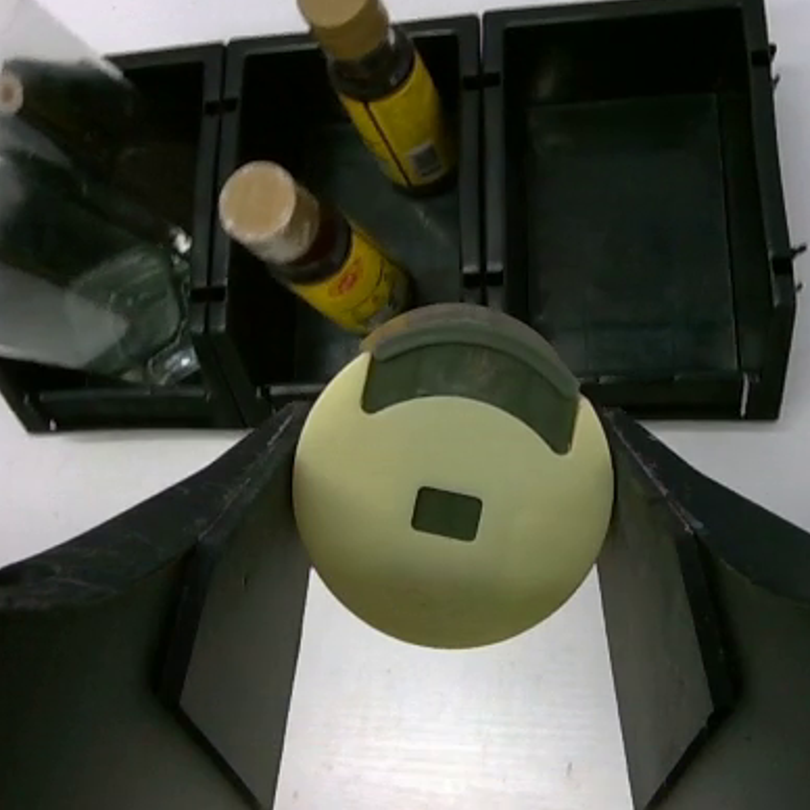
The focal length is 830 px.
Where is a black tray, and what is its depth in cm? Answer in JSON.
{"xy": [637, 228], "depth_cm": 40.9}
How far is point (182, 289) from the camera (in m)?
0.39
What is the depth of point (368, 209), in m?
0.44
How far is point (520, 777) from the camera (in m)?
0.36
